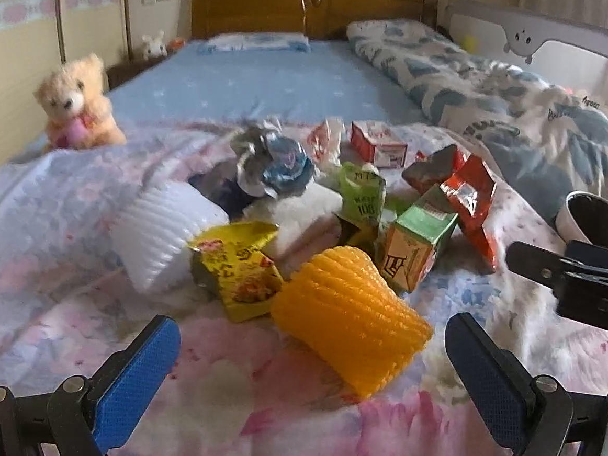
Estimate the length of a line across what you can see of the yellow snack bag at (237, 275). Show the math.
Real span ~ 6.7 cm
Edges: (230, 223), (244, 320)
Apparent span = sqrt((244 - 230)**2 + (320 - 223)**2) = 98 px
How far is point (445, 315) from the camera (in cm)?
20.9
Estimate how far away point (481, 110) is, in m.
0.56
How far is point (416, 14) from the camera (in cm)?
187.4
